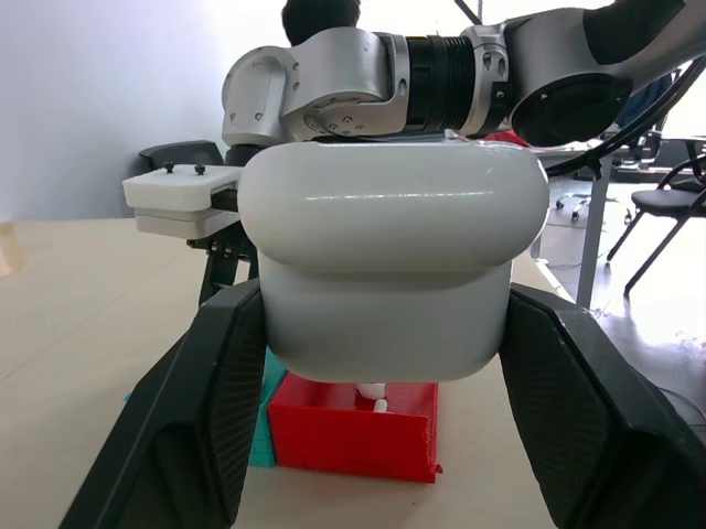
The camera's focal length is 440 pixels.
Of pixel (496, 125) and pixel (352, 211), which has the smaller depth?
pixel (352, 211)
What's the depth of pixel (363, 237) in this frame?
roughly 7.3 cm
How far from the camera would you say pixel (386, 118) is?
roughly 25.3 cm
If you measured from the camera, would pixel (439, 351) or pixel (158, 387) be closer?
pixel (158, 387)
